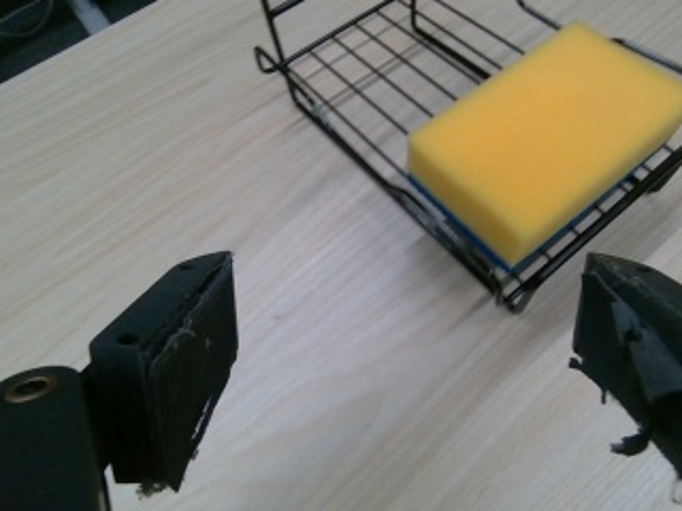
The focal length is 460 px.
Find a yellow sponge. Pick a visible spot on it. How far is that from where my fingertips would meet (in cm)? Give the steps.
Where the fingertips would meet: pixel (406, 286), depth ≈ 11.4 cm
Yellow sponge: pixel (540, 139), depth ≈ 19.8 cm
Forward = object depth - fingertip depth = 19.8 - 11.4 = 8.4 cm
Right of the fingertips ≈ 6.5 cm
Down from the fingertips ≈ -5.7 cm
Total distance = sqrt(forward^2 + right^2 + down^2) = sqrt(8.4^2 + 6.5^2 + (-5.7)^2) = 12.1 cm
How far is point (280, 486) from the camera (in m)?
0.205
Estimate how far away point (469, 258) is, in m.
0.246
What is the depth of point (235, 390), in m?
0.227
